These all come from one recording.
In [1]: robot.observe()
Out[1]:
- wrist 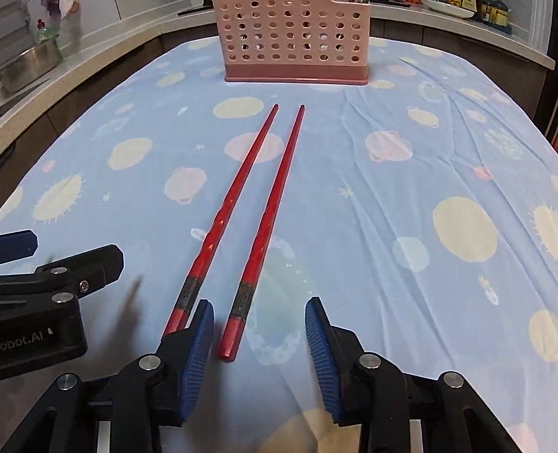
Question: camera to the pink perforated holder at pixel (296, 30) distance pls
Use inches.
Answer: About 10.7 inches

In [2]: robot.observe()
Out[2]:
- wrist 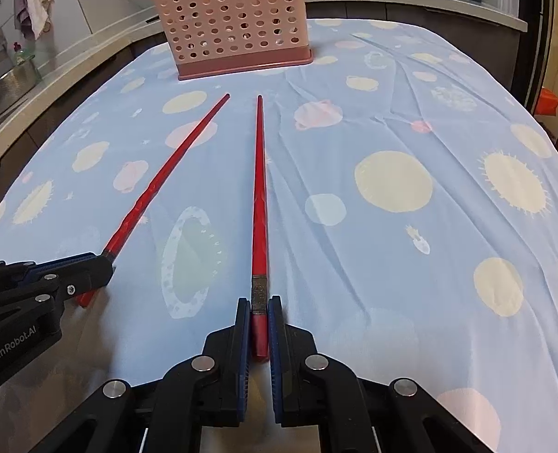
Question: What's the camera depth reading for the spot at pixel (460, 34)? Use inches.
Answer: About 23.8 inches

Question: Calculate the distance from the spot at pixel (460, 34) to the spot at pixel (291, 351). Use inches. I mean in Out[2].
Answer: About 39.4 inches

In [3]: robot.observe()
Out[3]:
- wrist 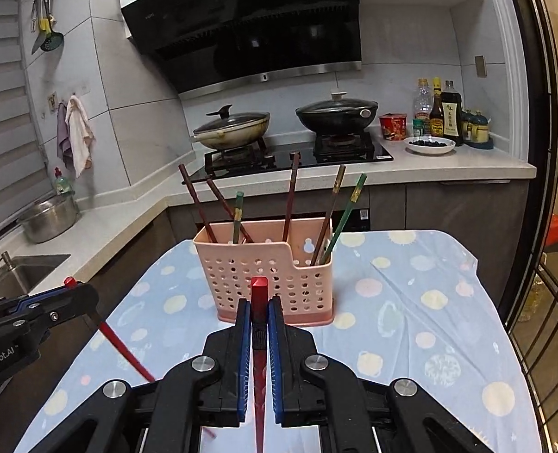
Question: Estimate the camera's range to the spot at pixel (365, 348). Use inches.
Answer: About 13.7 inches

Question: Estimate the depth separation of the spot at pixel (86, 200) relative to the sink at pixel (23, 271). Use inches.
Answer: About 13.1 inches

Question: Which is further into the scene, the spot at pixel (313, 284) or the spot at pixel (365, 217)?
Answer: The spot at pixel (365, 217)

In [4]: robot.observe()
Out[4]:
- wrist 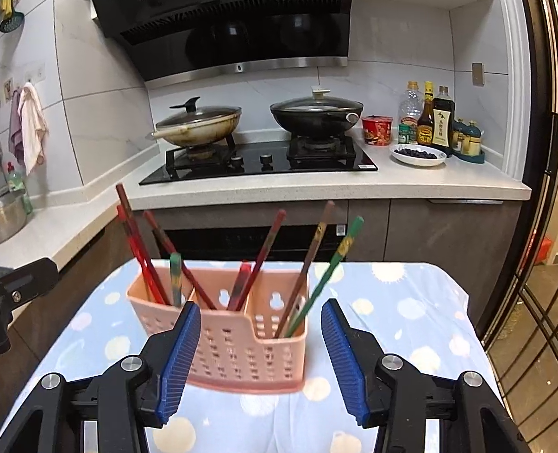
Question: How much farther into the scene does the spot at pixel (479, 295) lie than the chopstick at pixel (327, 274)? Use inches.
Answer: About 24.2 inches

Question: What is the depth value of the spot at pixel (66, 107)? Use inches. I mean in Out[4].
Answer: About 25.9 inches

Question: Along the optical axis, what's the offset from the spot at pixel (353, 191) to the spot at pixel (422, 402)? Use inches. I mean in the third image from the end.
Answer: About -4.4 inches

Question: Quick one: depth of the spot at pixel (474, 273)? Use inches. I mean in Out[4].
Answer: About 33.0 inches

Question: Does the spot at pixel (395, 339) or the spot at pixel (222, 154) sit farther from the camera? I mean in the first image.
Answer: The spot at pixel (222, 154)

